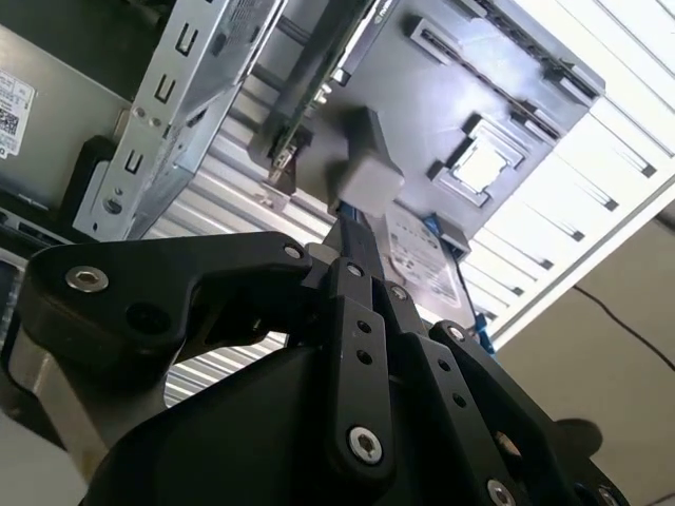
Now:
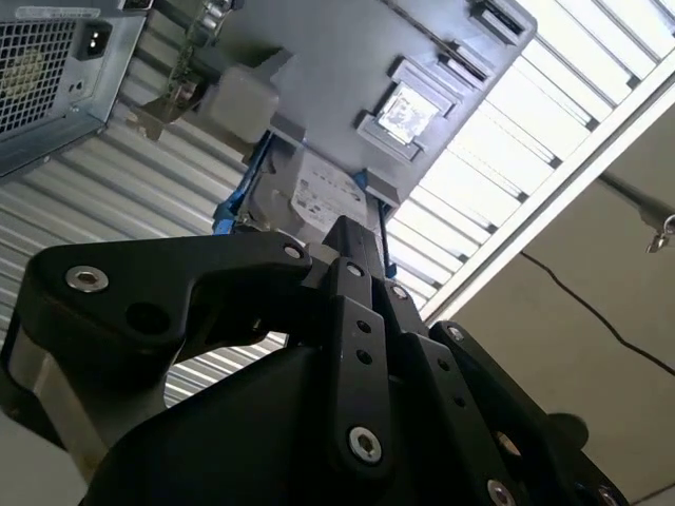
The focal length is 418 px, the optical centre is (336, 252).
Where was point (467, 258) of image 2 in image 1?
[522, 292]
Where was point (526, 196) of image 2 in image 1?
[582, 235]
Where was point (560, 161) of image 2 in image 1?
[616, 204]
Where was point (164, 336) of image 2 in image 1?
on the gripper
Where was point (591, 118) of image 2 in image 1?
[648, 165]
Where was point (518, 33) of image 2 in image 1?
[591, 96]
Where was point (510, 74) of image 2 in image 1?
[577, 128]
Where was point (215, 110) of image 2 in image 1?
[348, 191]
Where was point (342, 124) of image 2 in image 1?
[416, 174]
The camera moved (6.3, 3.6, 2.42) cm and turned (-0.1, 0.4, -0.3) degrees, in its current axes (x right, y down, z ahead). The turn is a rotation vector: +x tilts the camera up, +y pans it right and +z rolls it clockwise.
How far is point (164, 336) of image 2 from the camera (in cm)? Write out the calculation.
Match in image 1: it moves with the camera, so can't triangulate
Depth by eye ~ 6.8 cm
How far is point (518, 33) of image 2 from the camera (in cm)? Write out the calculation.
Match in image 1: (591, 96)
Lens distortion: small
With the camera's turn undone = (591, 96) rotated by (0.1, -0.4, 0.3) degrees = (588, 97)
Disparity in x = 588 - 518 = 70 px
Pixels from centre = 588 - 336 = 252 px
Depth = (focal length * move right - pixels from centre * move ahead) / disparity = (418 * 6.3 - 252 * 2.42) / 70 = (2633.4 - 609.84) / 70 = 2023.56 / 70 = 28.9 cm
